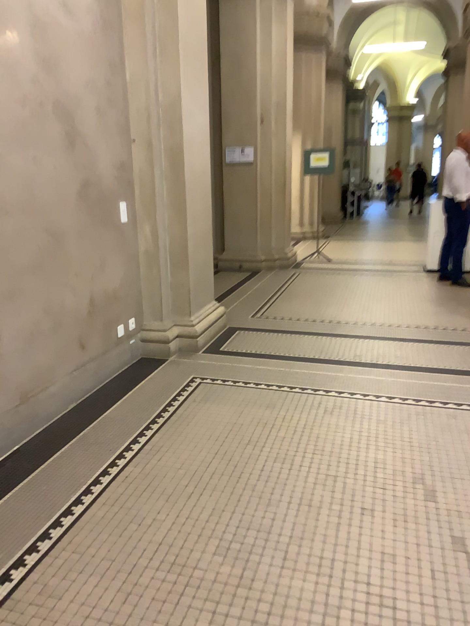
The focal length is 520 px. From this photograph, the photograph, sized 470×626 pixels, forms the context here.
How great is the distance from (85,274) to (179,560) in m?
2.02

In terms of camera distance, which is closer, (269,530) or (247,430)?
(269,530)

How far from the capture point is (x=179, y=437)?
9.45 feet

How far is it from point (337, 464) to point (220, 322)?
2482 millimetres

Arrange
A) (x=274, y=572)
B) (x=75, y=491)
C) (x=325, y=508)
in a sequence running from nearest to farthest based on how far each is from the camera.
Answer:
(x=274, y=572)
(x=325, y=508)
(x=75, y=491)

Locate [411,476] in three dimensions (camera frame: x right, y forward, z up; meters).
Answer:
(0.84, 2.46, -0.81)

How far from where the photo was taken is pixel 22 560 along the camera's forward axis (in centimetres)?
197

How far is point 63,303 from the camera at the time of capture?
10.5ft

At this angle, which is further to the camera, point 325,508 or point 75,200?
point 75,200

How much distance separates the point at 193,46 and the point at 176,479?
3.35m

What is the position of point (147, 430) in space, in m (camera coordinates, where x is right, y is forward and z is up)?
(-0.49, 2.96, -0.71)

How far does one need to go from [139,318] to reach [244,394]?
1.23 m

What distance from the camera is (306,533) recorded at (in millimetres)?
2092

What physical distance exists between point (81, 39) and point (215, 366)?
2.35m

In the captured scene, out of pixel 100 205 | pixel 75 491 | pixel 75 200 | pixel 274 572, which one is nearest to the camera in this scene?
pixel 274 572

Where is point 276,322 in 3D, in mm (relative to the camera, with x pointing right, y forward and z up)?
(398, 4883, -156)

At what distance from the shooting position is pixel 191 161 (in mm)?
4309

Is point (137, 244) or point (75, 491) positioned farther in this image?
point (137, 244)

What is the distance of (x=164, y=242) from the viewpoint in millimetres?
4133

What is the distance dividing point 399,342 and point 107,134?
2.80 metres

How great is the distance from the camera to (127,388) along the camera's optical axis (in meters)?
3.56

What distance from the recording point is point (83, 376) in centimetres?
346

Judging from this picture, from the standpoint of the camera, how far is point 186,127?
13.7 ft
